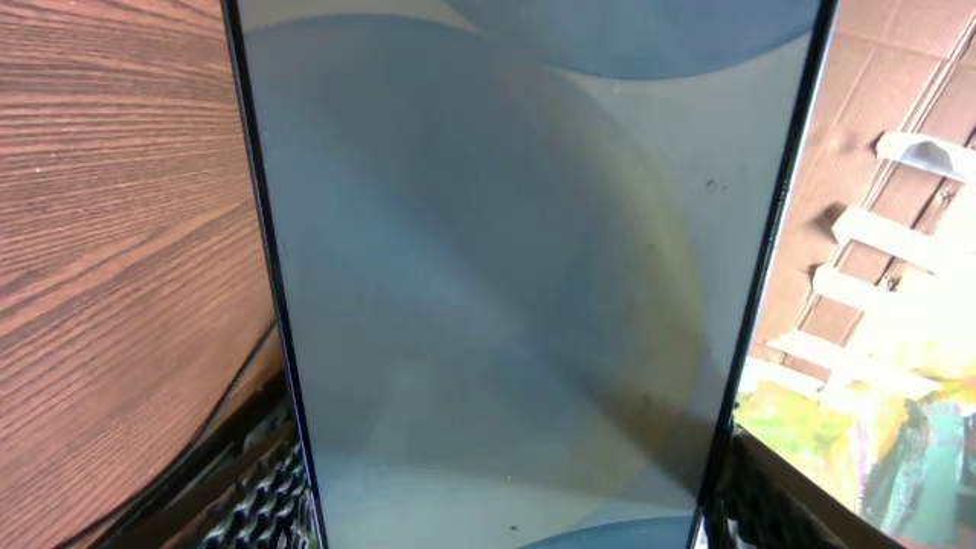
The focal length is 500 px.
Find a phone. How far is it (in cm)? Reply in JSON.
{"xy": [523, 153], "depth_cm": 7.0}
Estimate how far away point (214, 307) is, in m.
0.366
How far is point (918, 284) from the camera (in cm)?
88.8
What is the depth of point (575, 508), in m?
0.097
